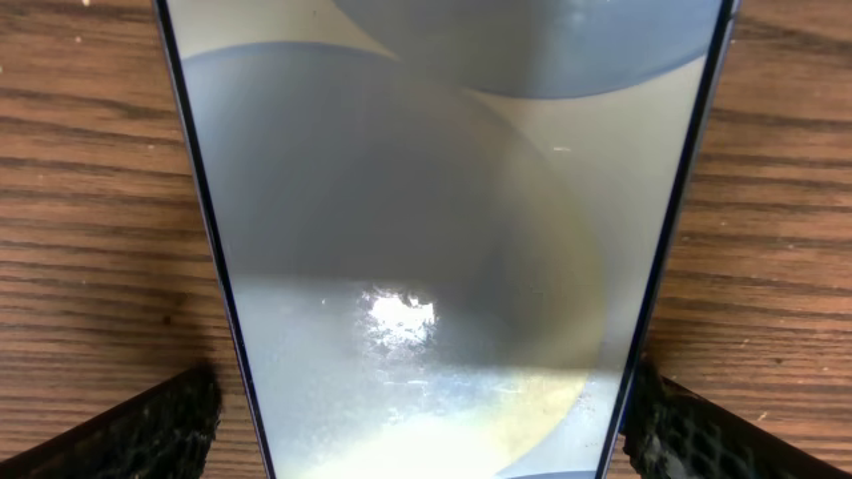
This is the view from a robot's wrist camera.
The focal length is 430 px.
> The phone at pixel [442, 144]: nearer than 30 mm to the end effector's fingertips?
Nope
